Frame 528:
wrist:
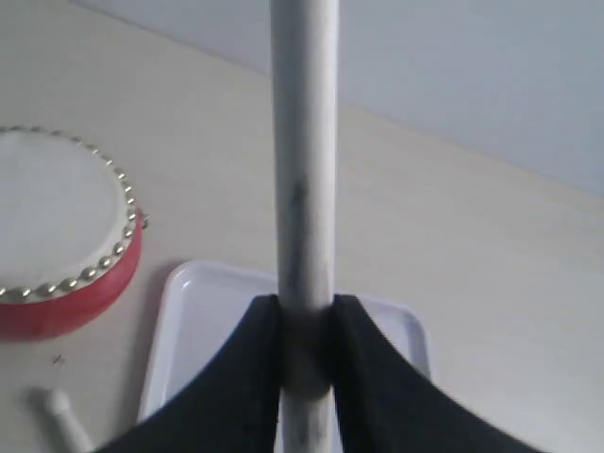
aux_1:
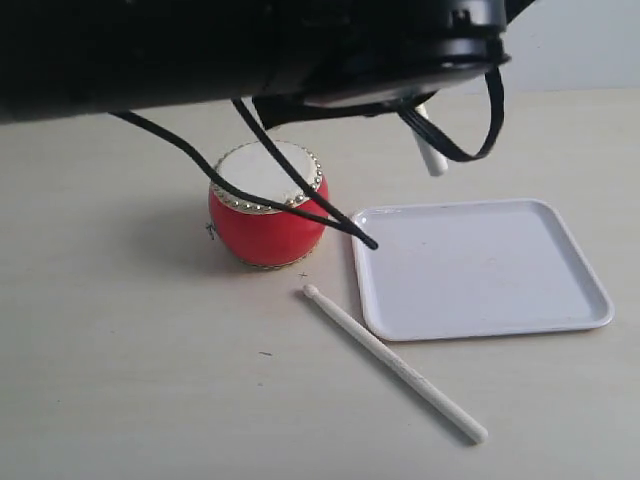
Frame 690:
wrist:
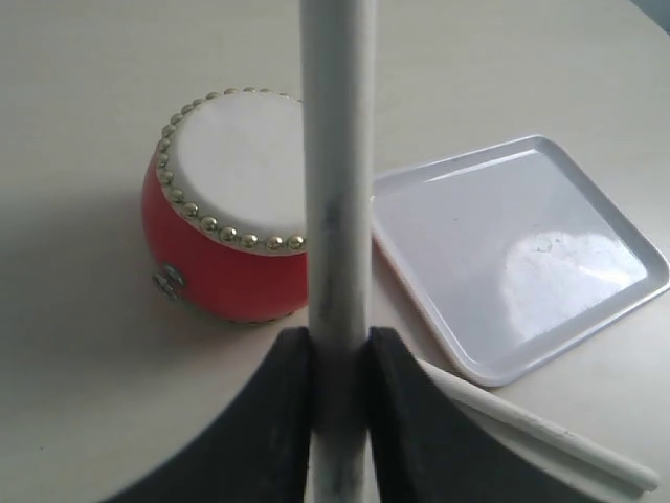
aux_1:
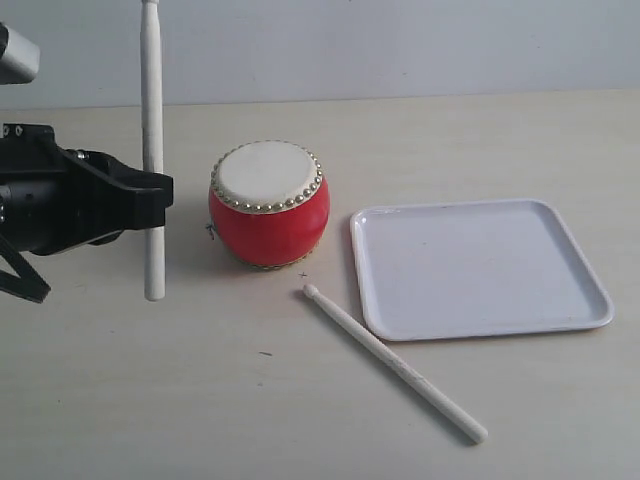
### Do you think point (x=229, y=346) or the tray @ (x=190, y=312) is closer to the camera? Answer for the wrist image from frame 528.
I'd say point (x=229, y=346).

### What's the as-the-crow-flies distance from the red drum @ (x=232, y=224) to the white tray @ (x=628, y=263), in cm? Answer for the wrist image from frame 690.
Close to 37.8 centimeters.

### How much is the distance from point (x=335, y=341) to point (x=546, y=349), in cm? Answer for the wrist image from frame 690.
Roughly 34.0 centimeters in a straight line.

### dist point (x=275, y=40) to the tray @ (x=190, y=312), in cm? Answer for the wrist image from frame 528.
Around 33.3 centimeters, point to point.

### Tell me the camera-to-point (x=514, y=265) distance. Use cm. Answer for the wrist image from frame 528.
Its depth is about 57.7 centimeters.

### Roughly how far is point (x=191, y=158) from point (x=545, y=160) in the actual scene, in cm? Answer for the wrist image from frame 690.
Estimated: 38.2 centimeters.

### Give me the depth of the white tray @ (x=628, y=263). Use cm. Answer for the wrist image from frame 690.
46.8 centimeters or so.

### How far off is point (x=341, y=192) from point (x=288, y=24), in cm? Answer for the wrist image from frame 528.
About 44.4 centimeters apart.

